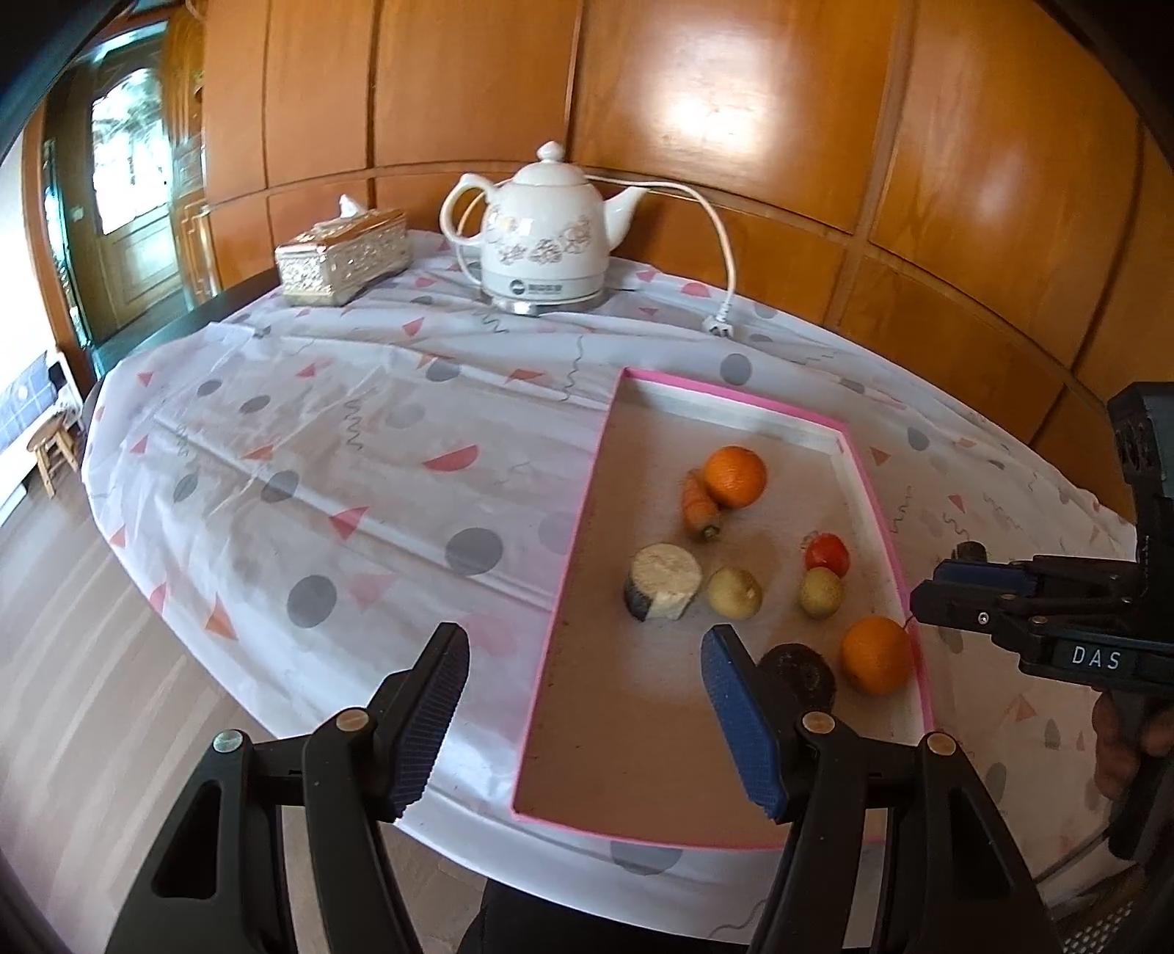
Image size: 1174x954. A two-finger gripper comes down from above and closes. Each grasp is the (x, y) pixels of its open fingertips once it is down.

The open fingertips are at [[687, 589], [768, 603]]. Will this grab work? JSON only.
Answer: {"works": false, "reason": "blocked"}

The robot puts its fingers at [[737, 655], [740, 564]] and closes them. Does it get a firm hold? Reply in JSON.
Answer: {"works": true}

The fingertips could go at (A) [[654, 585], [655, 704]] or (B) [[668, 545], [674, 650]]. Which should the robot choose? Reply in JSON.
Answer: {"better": "B", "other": "finger_hits_object"}

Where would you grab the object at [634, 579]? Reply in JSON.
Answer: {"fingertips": [[630, 658], [650, 534]]}

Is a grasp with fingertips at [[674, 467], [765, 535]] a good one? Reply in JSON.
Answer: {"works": false, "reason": "slips"}

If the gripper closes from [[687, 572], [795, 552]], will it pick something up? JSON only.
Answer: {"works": false, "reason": "misses"}

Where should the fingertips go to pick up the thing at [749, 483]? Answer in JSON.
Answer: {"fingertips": [[663, 502], [768, 497]]}

